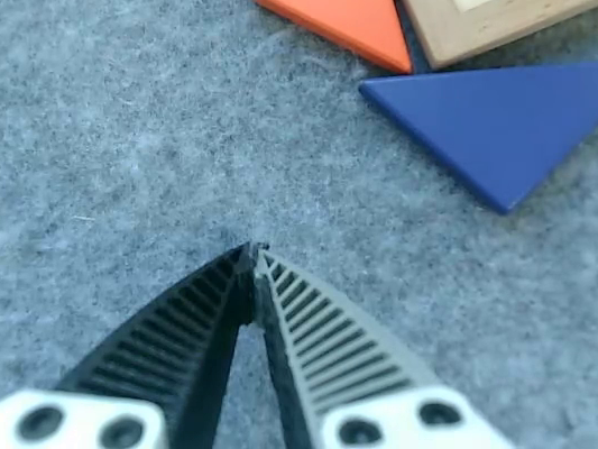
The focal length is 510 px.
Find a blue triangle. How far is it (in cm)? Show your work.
Position in the image: (512, 125)
Opposite edges: (495, 69), (505, 212)
Apparent span = sqrt((505 - 495)^2 + (212 - 69)^2) = 143 px
Real span ≈ 3.4 cm
Depth = focal length * real span / apparent span = 510 * 3.4 / 143 = 12.1 cm
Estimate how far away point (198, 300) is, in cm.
10.6
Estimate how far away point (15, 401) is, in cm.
7.4
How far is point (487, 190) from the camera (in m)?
0.120
